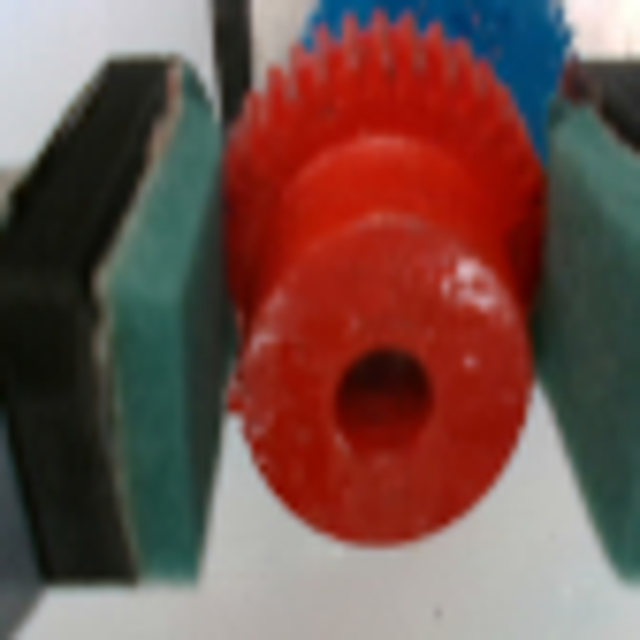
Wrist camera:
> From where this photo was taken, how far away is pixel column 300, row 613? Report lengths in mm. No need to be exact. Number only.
356
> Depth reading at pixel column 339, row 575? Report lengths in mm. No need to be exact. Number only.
348
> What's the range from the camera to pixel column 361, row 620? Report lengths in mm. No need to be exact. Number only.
357
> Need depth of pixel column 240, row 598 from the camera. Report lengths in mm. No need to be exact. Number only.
352
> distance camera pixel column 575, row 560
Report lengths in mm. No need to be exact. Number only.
354
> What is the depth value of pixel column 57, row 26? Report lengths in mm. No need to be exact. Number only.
271
